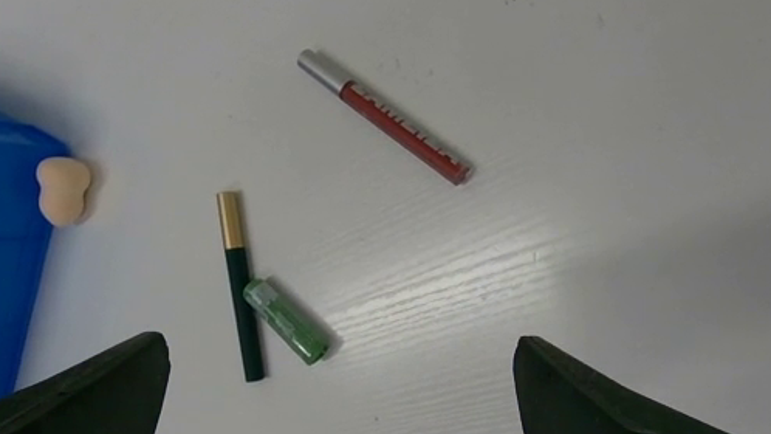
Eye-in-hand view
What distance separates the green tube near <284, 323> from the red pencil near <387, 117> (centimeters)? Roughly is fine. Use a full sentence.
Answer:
The vector from the green tube near <284, 323> to the red pencil near <387, 117> has a length of 14 cm.
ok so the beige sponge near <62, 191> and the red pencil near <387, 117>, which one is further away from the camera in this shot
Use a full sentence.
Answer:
Looking at the beige sponge near <62, 191> and the red pencil near <387, 117>, the one further back is the beige sponge.
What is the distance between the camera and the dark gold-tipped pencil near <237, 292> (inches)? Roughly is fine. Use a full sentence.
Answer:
The dark gold-tipped pencil near <237, 292> lies at roughly 16 in from the camera.
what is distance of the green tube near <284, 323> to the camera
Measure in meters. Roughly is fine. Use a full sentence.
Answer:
The green tube near <284, 323> is at a depth of 0.39 m.
